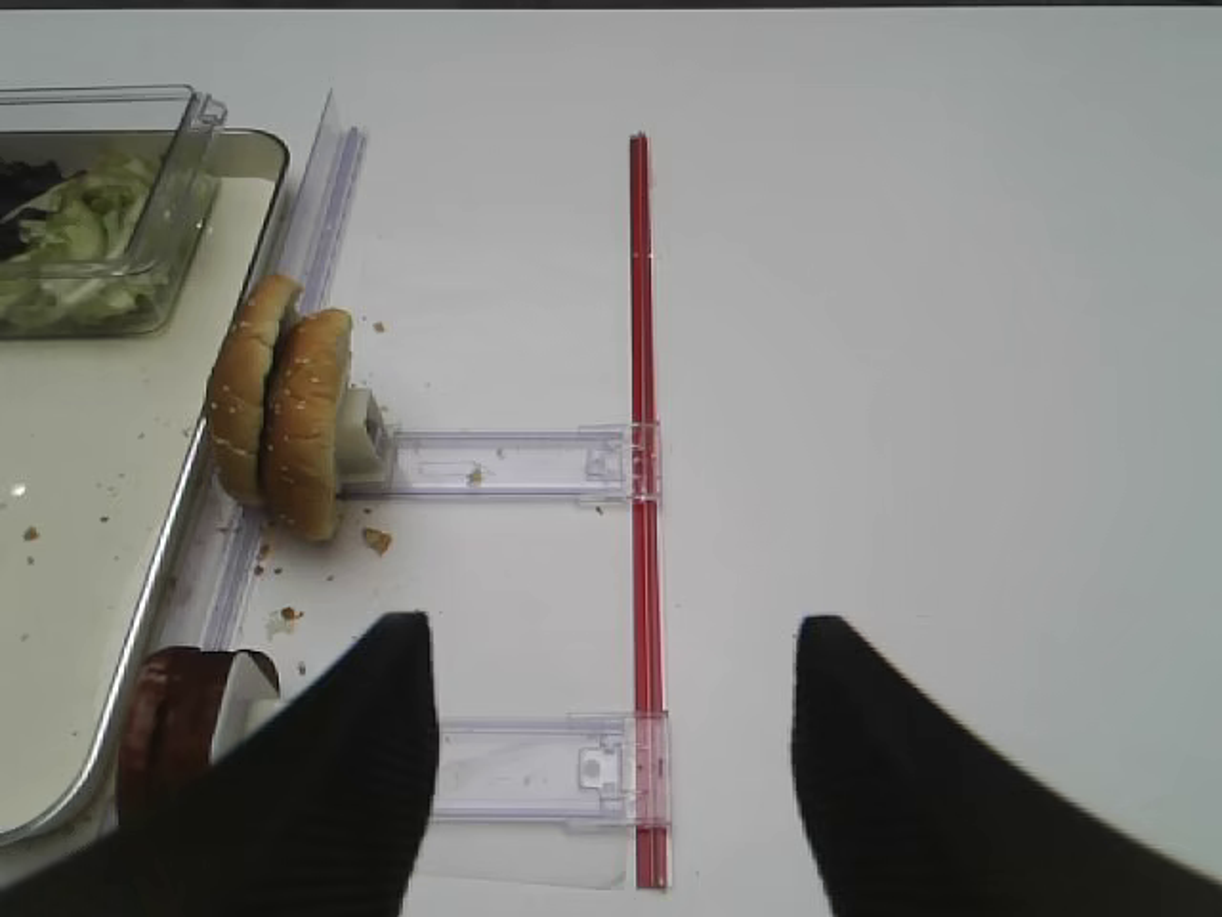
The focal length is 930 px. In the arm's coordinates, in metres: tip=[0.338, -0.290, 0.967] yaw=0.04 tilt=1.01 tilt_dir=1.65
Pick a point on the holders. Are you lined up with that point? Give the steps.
Holders: at (506, 461)
Where the gripper would land if lowered straight down: (640, 902)
Offset right in the picture ≈ -0.043 m
Offset up in the picture ≈ 0.131 m
Picture right, in the arm's axes = (cos(yaw), sin(yaw)) = (cos(0.04), sin(0.04)) = (0.999, 0.040)
Picture up, in the arm's axes = (-sin(yaw), cos(yaw)) = (-0.040, 0.999)
Move = offset right × picture right + offset up × picture up = -0.043 × (0.999, 0.040) + 0.131 × (-0.040, 0.999) = (-0.048, 0.129) m
New position = tip + move = (0.338, -0.290) + (-0.048, 0.129) = (0.290, -0.161) m
Distance to move = √((-0.048)² + 0.129²) = 0.138 m
Lined up (within 0.02 m)? 0.138 ≥ 0.02, so no
